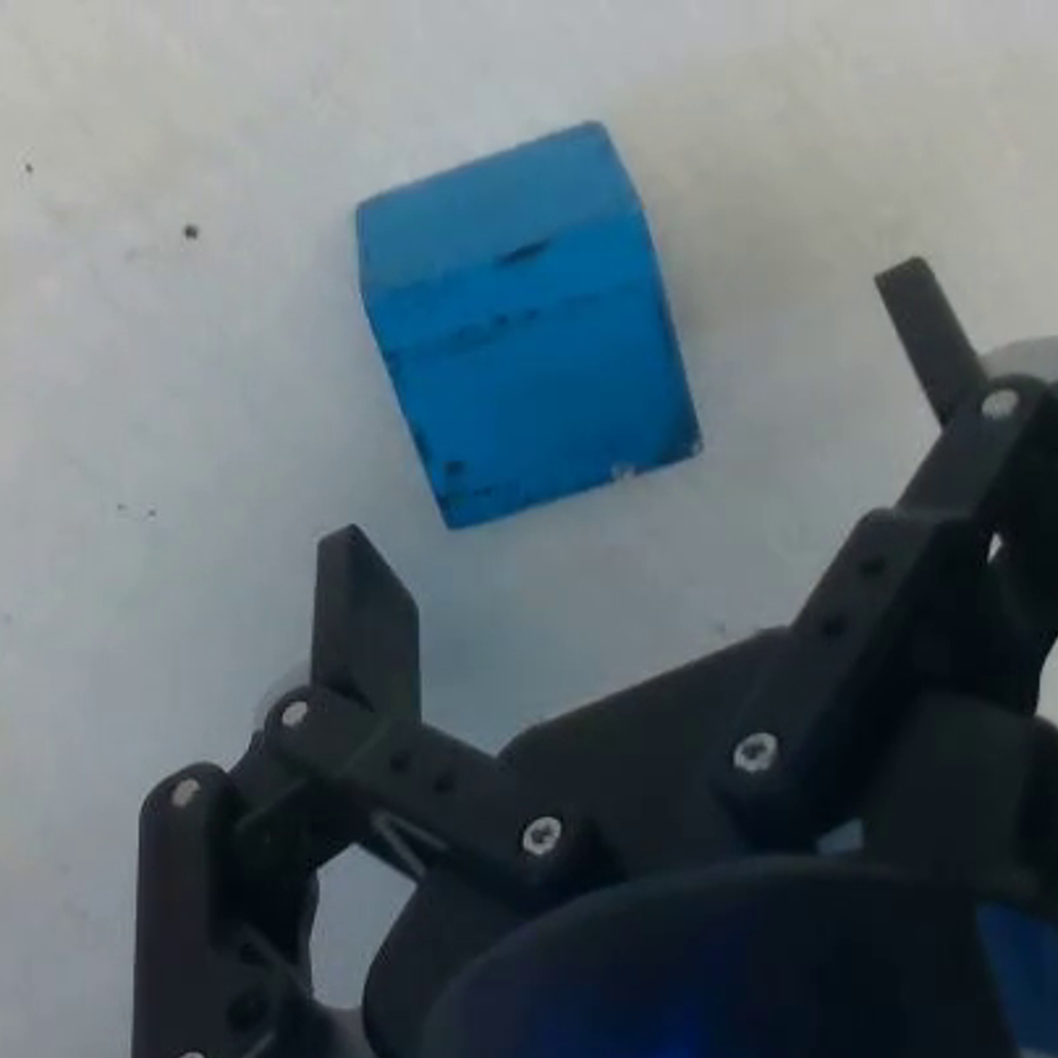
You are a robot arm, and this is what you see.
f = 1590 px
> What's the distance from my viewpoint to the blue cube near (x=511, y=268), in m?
0.264 m
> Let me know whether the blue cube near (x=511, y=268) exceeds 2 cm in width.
yes
